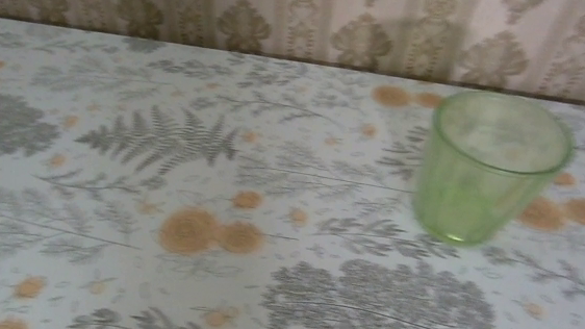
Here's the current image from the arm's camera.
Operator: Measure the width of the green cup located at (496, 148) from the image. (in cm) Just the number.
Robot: 11
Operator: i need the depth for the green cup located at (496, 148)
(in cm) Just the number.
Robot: 29
